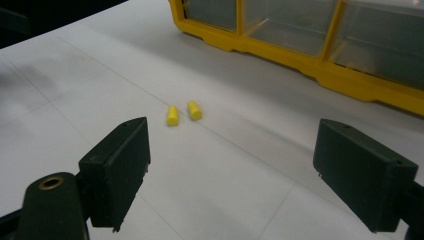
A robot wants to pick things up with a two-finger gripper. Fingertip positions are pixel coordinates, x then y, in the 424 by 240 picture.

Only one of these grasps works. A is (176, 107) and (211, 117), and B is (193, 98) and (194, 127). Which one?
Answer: B

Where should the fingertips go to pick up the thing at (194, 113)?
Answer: [[177, 100], [214, 126]]

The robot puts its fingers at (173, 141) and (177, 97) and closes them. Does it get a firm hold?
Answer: Yes

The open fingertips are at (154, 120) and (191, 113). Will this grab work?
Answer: No

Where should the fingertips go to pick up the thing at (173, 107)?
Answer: [[173, 132], [175, 103]]

